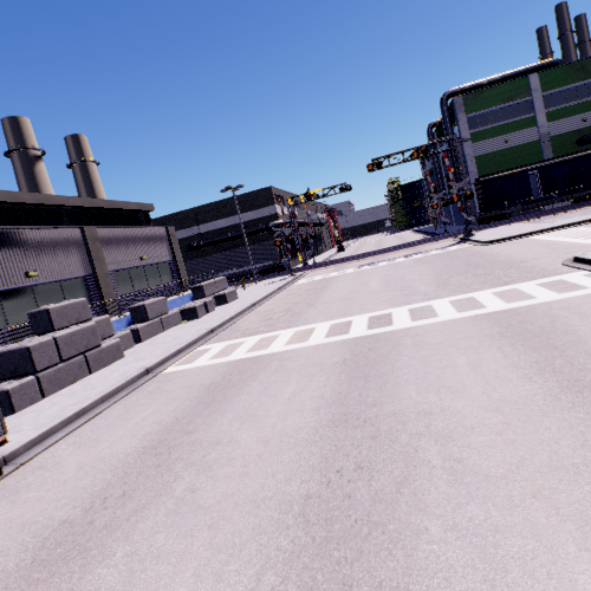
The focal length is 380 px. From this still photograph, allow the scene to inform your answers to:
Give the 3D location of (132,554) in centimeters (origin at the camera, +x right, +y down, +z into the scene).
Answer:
(-193, 309, 485)

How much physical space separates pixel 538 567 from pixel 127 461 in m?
6.63

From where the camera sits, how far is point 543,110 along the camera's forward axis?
128 feet

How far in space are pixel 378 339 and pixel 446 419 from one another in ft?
16.0

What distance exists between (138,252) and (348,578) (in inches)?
947

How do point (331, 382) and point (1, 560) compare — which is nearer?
point (1, 560)

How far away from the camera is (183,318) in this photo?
23.2 metres

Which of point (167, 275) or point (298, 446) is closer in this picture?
point (298, 446)

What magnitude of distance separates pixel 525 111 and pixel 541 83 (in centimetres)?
321

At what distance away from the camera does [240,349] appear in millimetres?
13784

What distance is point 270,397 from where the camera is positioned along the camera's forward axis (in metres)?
8.57

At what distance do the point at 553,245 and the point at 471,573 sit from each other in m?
20.0

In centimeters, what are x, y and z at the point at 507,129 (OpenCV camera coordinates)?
(2393, -1875, 4036)

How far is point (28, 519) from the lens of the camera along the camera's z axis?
6301 mm

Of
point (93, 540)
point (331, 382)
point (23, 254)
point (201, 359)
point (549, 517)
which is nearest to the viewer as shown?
point (549, 517)

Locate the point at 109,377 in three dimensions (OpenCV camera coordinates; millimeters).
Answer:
(-6300, 2750, 13414)

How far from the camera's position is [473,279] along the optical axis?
15.4 metres

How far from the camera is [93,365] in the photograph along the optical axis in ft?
48.8

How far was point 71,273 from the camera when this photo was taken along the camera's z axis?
19342mm

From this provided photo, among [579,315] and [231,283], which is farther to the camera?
[231,283]

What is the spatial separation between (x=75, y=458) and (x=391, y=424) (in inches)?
255

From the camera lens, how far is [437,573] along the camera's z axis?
3.48 m

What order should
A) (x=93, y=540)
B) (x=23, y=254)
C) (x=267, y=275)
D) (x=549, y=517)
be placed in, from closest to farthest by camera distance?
(x=549, y=517)
(x=93, y=540)
(x=23, y=254)
(x=267, y=275)
